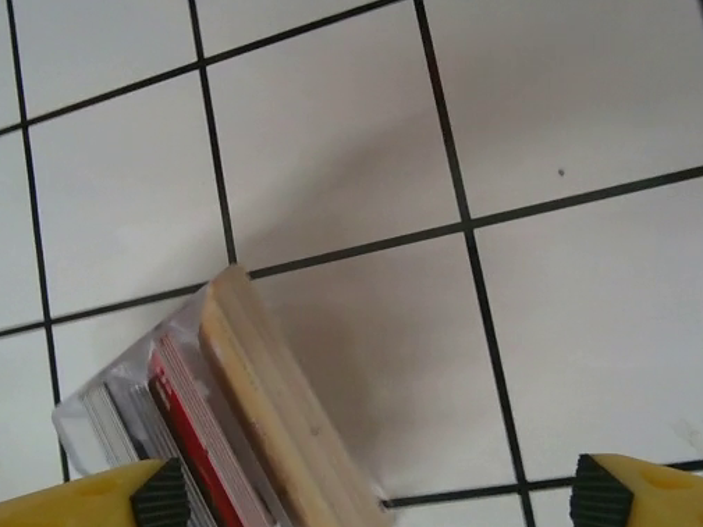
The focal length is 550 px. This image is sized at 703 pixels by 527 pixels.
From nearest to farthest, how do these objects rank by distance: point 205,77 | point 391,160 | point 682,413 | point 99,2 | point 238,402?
point 238,402
point 682,413
point 391,160
point 205,77
point 99,2

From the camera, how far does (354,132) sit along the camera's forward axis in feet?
0.755

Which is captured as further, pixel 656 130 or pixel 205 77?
pixel 205 77

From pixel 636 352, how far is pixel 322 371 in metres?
0.119

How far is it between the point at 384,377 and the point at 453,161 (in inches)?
3.51

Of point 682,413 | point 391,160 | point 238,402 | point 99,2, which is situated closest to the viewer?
point 238,402

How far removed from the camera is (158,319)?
0.246m

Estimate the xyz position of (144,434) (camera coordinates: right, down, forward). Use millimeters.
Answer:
(-68, 56, 178)

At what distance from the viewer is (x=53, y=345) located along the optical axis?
0.260 metres

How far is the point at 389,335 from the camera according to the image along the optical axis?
0.712ft

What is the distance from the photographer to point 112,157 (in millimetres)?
261

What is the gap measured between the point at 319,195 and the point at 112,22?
13.9 cm

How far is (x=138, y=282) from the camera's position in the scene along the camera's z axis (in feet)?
0.822

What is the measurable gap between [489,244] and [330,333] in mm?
72

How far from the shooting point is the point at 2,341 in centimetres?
26.8

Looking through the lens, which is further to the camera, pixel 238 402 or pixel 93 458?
pixel 93 458

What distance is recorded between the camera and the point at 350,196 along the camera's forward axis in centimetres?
22.7

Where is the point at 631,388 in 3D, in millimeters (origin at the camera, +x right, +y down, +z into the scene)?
(100, 45, 191)

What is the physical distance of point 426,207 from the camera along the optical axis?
0.717 feet

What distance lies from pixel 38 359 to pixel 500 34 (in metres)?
0.252

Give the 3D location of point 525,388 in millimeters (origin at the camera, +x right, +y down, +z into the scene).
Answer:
(65, 47, 201)

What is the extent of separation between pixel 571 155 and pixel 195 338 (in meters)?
0.150

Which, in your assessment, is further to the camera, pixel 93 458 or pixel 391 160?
pixel 391 160
